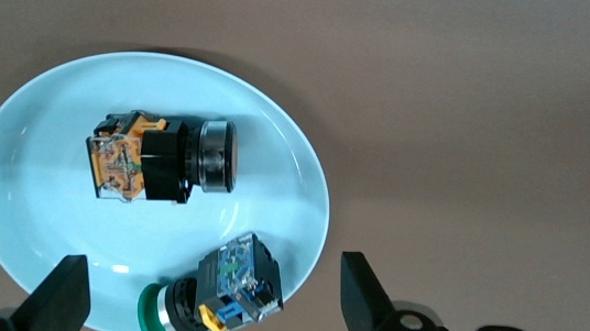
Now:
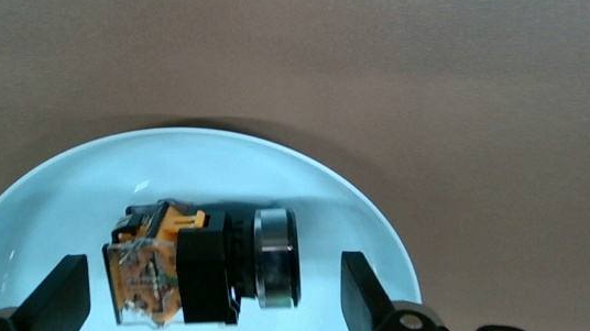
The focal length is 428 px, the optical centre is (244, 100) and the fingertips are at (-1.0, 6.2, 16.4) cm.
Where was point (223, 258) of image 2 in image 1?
[176, 153]
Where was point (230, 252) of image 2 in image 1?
[182, 149]
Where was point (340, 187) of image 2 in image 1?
[270, 107]
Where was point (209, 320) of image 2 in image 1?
[164, 198]
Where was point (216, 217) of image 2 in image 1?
[174, 124]
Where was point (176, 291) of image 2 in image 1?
[140, 175]
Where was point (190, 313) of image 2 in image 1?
[151, 193]
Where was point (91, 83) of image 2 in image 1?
[81, 13]
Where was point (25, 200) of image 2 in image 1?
[27, 103]
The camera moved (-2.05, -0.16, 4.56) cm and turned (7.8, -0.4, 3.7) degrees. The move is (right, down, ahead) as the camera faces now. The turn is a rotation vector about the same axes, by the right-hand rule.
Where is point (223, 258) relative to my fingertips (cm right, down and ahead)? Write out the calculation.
In image 1: (176, 153)
Lens distortion: small
Corrected for the turn = (176, 153) rotated by (-7.8, 0.4, -3.7) degrees = (183, 218)
Disparity in x = 183 - 223 = -40 px
Pixels from centre = 183 - 244 = -61 px
Depth = (focal length × move right - pixels from centre × move ahead) / disparity = (428 × (-2.05) - (-61) × 4.56) / (-40) = (-877.4 - (-278.16)) / (-40) = -599.24 / (-40) = 15.0 cm
Right of the camera = (x - centre x) × depth / focal length = (223 - 244) × 15.0 / 428 = -0.7 cm
Down from the camera = (y - centre y) × depth / focal length = (258 - 100) × 15.0 / 428 = 5.5 cm
Offset = (right, down, depth) - fingertips = (-0.7, 5.5, 15.0) - (-1.0, 6.2, 16.4) = (0.3, -0.7, -1.4) cm
Would closing now pinch that exact spot? yes
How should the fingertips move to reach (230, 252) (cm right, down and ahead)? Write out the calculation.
In image 1: (182, 149)
Lens distortion: small
Corrected for the turn = (182, 149) rotated by (-7.8, 0.4, -3.7) degrees = (189, 213)
Disparity in x = 189 - 230 = -41 px
Pixels from centre = 189 - 244 = -55 px
Depth = (focal length × move right - pixels from centre × move ahead) / disparity = (428 × (-2.05) - (-55) × 4.56) / (-41) = (-877.4 - (-250.8)) / (-41) = -626.6 / (-41) = 15.3 cm
Right of the camera = (x - centre x) × depth / focal length = (230 - 244) × 15.3 / 428 = -0.5 cm
Down from the camera = (y - centre y) × depth / focal length = (252 - 100) × 15.3 / 428 = 5.4 cm
Offset = (right, down, depth) - fingertips = (-0.5, 5.4, 15.3) - (-1.0, 6.2, 16.4) = (0.5, -0.8, -1.1) cm
Would closing now pinch that exact spot? yes
